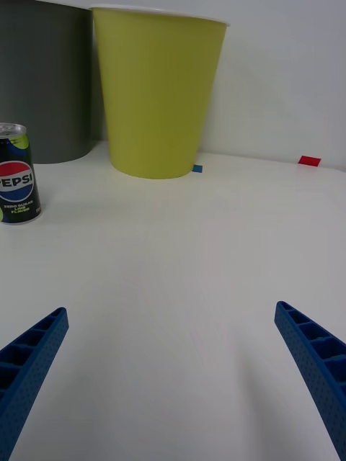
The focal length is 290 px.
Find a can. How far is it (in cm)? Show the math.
Pixel: (18, 183)
Endpoints: (20, 125), (20, 222)
Size in pixels = 222 - 125 = 97 px
Actual size ≈ 10.8 cm
Depth = focal length * actual size / size in pixels = 290 * 10.8 / 97 = 32.3 cm
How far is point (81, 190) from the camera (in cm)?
42.3
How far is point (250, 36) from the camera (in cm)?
50.6
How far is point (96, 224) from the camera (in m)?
0.349
